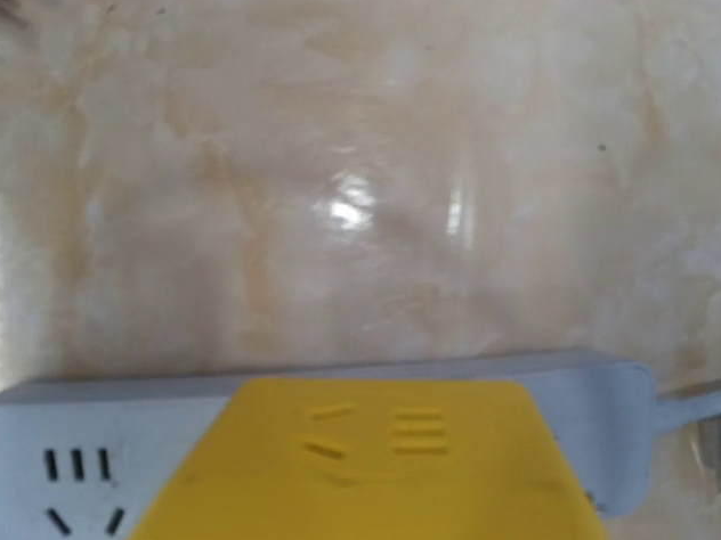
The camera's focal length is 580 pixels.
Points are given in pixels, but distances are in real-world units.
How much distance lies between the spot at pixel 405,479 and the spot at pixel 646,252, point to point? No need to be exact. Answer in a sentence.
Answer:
Between the spot at pixel 405,479 and the spot at pixel 646,252, the distance is 5 inches.
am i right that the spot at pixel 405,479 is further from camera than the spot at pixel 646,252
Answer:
Nope.
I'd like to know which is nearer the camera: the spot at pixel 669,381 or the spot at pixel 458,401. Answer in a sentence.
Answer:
Of the two, the spot at pixel 669,381 and the spot at pixel 458,401, the one nearest the camera is the spot at pixel 458,401.
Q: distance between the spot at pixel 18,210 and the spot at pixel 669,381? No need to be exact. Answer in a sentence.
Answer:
Measured point to point, the spot at pixel 18,210 and the spot at pixel 669,381 are 8 inches apart.
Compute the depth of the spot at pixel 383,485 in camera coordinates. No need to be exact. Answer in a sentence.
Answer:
From the lens, the spot at pixel 383,485 is about 3 inches away.
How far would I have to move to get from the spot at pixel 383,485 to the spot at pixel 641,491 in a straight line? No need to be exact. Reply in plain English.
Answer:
Straight-line distance, the spot at pixel 383,485 to the spot at pixel 641,491: 4 inches.
